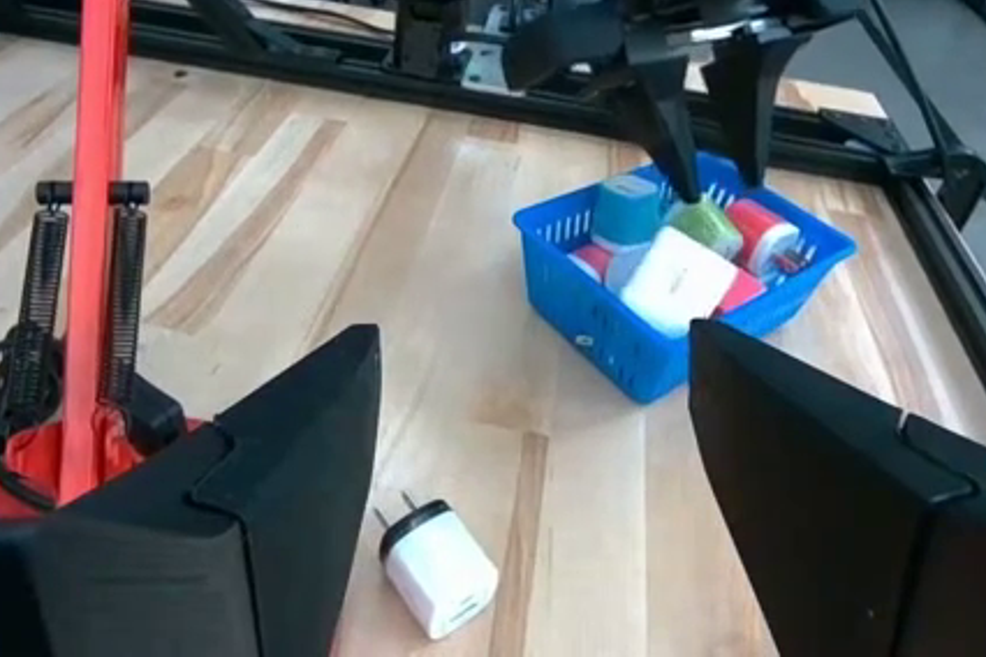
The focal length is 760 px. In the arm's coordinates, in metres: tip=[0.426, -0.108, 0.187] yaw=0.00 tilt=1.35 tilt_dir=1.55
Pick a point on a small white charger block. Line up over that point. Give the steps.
Small white charger block: pixel (440, 567)
Going straight down, the gripper lands: below the image
Gap right in the image ≈ -0.008 m
Gap up in the image ≈ 0.074 m
Image right, in the arm's axes = (cos(yaw), sin(yaw)) = (cos(0.00), sin(0.00)) = (1.000, 0.000)
Image up, in the arm's axes = (-sin(yaw), cos(yaw)) = (0.000, 1.000)
Move = gap right · image right + gap up · image up = -0.008 · (1.000, 0.000) + 0.074 · (0.000, 1.000) = (-0.008, 0.074) m
Goal = tip + move = (0.426, -0.108) + (-0.008, 0.074) = (0.418, -0.034) m
Distance to move = √((-0.008)² + 0.074²) = 0.074 m
Already lined up (within 0.02 m)? 0.074 ≥ 0.02, so no
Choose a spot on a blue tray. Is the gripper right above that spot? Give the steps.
Blue tray: pixel (635, 355)
Going straight down, the gripper lands: below the image
Gap right in the image ≈ 0.077 m
Gap up in the image ≈ 0.182 m
Image right, in the arm's axes = (cos(yaw), sin(yaw)) = (cos(0.00), sin(0.00)) = (1.000, 0.000)
Image up, in the arm's axes = (-sin(yaw), cos(yaw)) = (0.000, 1.000)
Move = gap right · image right + gap up · image up = 0.077 · (1.000, 0.000) + 0.182 · (0.000, 1.000) = (0.077, 0.182) m
Goal = tip + move = (0.426, -0.108) + (0.077, 0.182) = (0.503, 0.074) m
Distance to move = √(0.077² + 0.182²) = 0.198 m
Lined up (within 0.02 m)? 0.198 ≥ 0.02, so no
